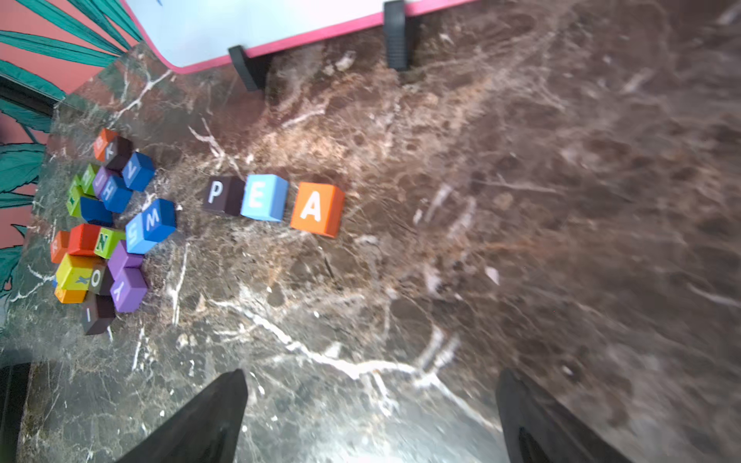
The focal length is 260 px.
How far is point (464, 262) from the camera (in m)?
0.139
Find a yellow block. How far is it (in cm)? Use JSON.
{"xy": [75, 267], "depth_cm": 28.9}
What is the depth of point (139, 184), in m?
0.295
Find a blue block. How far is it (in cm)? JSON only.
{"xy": [137, 172], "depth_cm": 28.6}
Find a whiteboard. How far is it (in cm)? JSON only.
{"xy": [188, 31], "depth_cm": 22.1}
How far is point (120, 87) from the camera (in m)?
0.383
